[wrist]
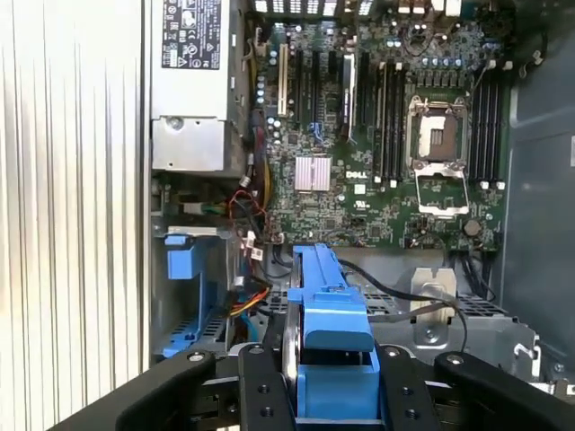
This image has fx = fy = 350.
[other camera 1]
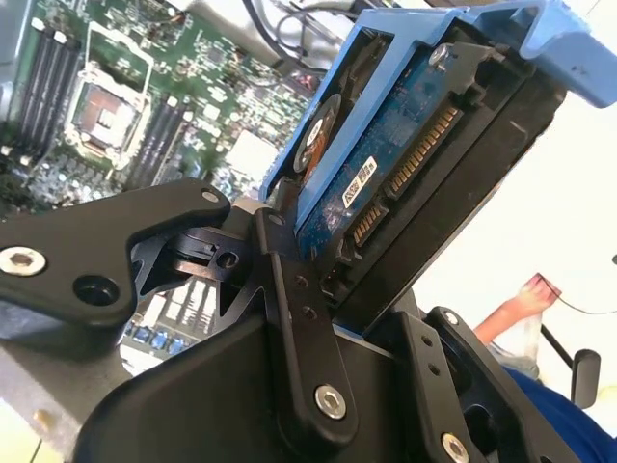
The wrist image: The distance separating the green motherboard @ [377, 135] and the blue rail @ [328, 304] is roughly 382 millimetres.
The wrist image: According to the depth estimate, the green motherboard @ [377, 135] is 448 millimetres from the camera.
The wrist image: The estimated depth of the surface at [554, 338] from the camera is 358 millimetres.
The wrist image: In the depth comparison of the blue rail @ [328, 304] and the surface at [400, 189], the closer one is the blue rail @ [328, 304].
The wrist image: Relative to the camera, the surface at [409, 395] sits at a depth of 83 millimetres.
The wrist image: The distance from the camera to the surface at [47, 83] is 468 millimetres.
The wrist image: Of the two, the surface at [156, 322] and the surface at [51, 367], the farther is the surface at [51, 367].
